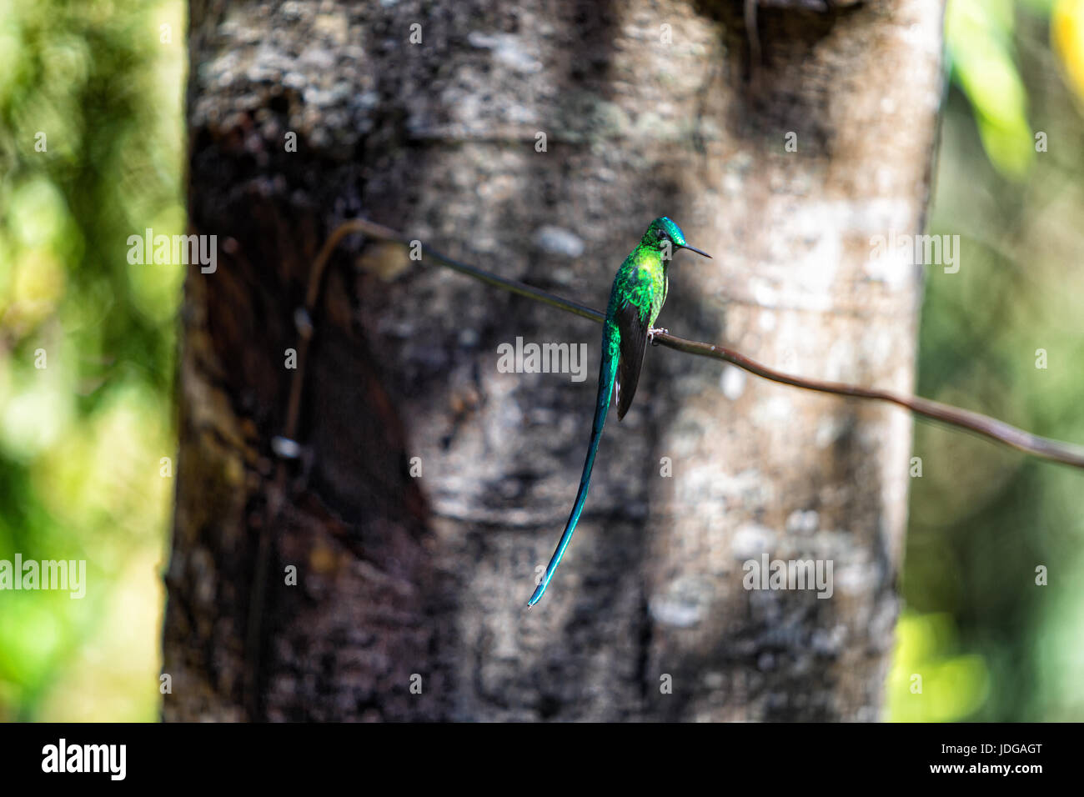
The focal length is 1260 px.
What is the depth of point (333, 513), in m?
0.674
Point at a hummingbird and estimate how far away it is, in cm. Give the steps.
Position in the image: (624, 349)
Endpoints: (530, 606), (667, 219)
Span in the image = √((667 - 530)² + (606 - 219)²) = 411 px
Real span ≈ 17.0 cm
Depth = focal length · real span / span in the image = 1260 · 17.0 / 411 = 52.1 cm
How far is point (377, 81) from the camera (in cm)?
66.1
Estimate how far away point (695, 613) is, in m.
0.681
